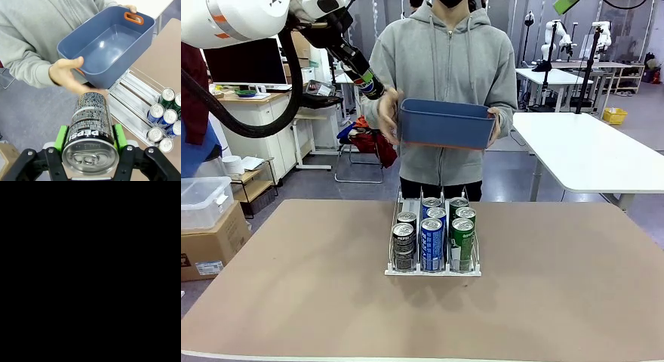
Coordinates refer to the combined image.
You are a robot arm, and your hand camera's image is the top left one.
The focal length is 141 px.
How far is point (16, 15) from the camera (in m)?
0.370
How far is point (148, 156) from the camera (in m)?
0.091
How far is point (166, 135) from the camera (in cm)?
50.0
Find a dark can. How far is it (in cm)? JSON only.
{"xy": [90, 128], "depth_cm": 11.3}
